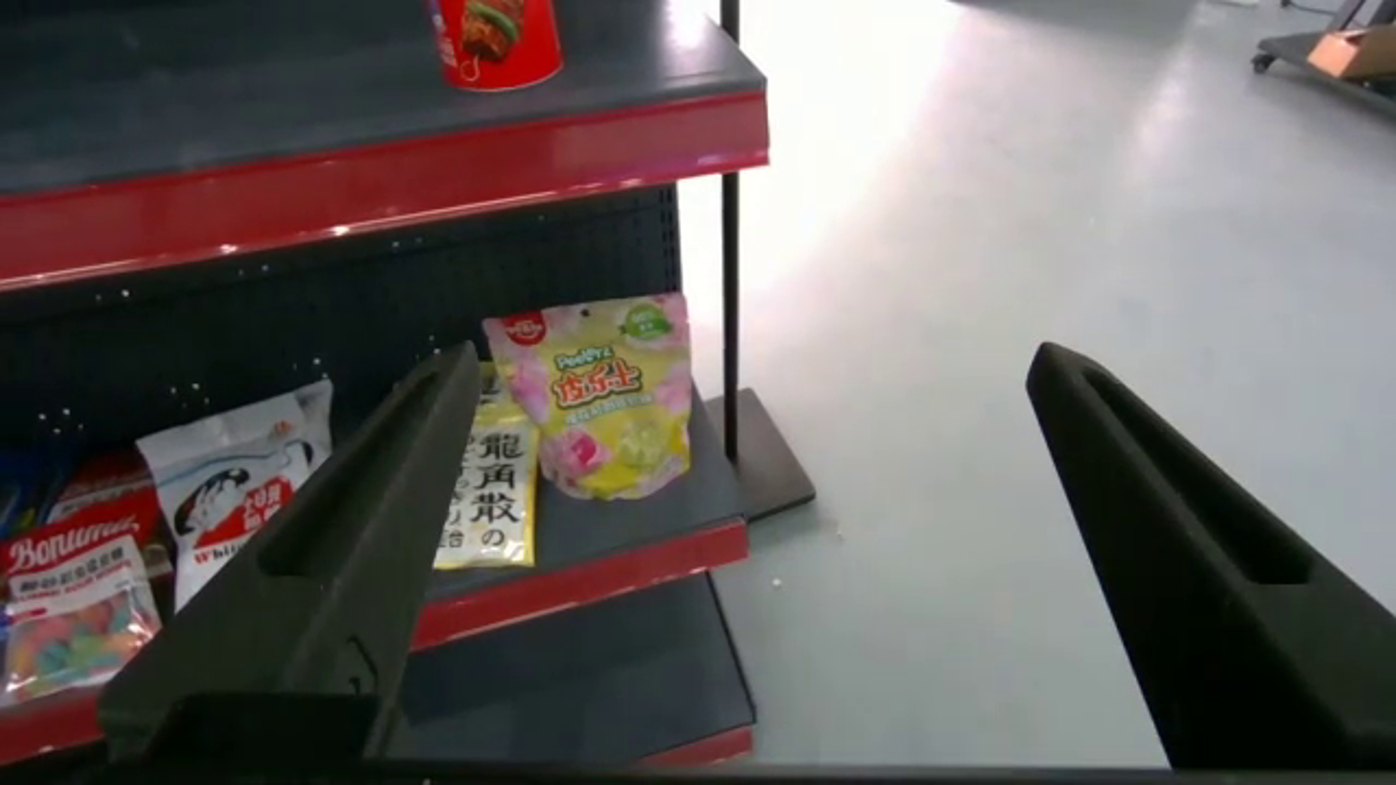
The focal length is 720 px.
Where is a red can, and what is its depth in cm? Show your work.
Position in the image: (496, 33)
Edge pixels: (439, 45), (559, 45)
Size in the image = 559 - 439 = 120 px
Real size: about 6.2 cm
Distance = focal length * real size / size in the image = 720 * 6.2 / 120 = 37.2 cm
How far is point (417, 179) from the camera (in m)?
0.353
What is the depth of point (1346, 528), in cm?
128.9
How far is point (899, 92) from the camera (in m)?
2.521
